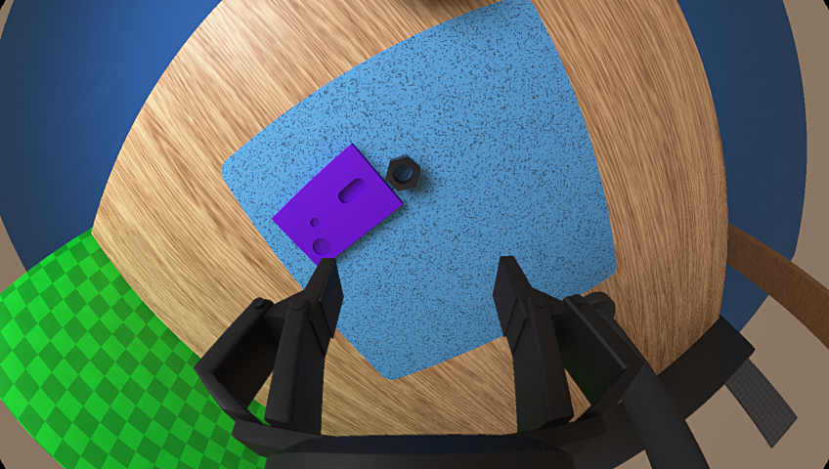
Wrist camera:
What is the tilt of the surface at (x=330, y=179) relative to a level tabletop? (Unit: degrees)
0°
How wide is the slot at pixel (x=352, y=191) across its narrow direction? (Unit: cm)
1.6 cm
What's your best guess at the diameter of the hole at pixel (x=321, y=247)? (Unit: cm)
2.3 cm
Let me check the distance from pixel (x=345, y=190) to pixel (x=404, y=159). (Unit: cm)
7.3 cm
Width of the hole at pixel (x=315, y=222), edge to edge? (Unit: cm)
1.1 cm
